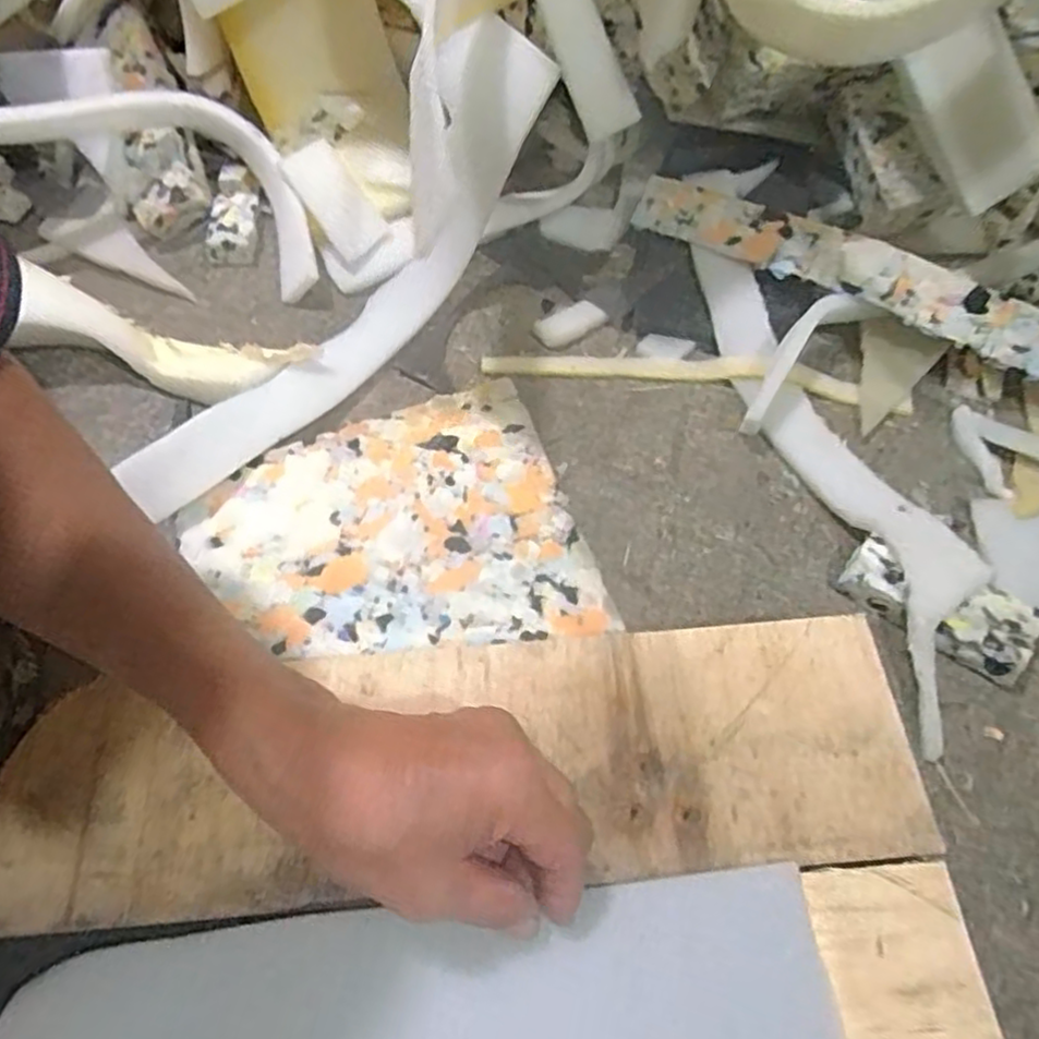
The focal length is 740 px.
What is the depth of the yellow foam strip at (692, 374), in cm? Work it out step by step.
Opposite edges: (482, 358), (858, 389)
Actual size ≈ 25.7 cm
Size in the image = √((858 - 482)² + (389 - 358)²) = 377 px
Depth = focal length × actual size / size in the image = 740 × 25.7 / 377 = 50.4 cm
